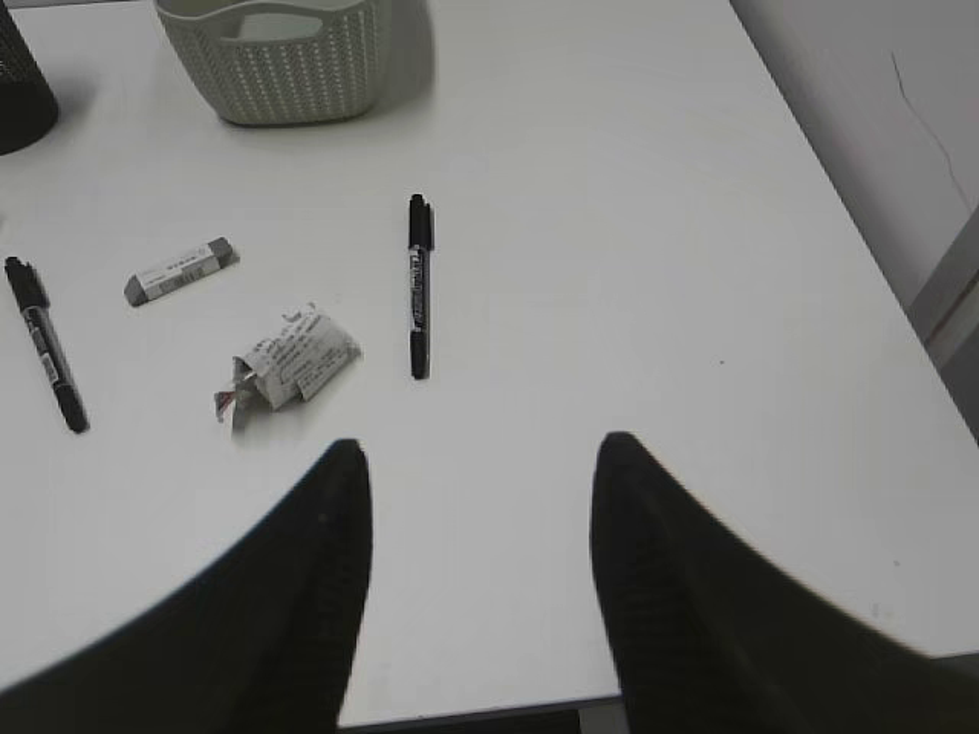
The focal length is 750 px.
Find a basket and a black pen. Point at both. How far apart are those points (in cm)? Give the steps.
Basket: at (269, 61), depth ~ 48.4 cm
Black pen: at (32, 298), depth ~ 43.2 cm
Difference across the image ~ 19.6 cm
Depth difference = 48.4 - 43.2 = 5.2 cm
Straight-line distance = sqrt(difference across the image**2 + depth difference**2) = sqrt(19.6**2 + 5.2**2) = 20.3 cm
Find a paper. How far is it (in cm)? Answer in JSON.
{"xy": [291, 363], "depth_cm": 37.4}
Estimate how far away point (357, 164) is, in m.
0.51
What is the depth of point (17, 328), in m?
0.43
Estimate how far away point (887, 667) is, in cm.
6.3
